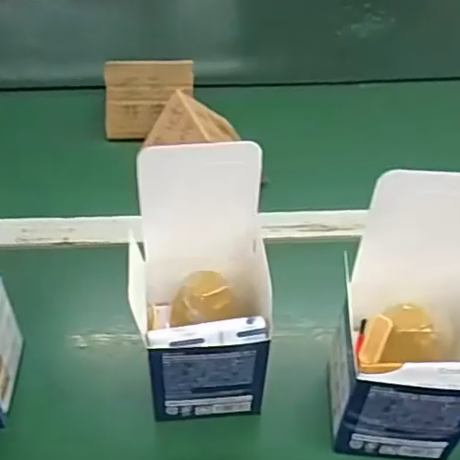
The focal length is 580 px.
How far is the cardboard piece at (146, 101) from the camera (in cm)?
66.6
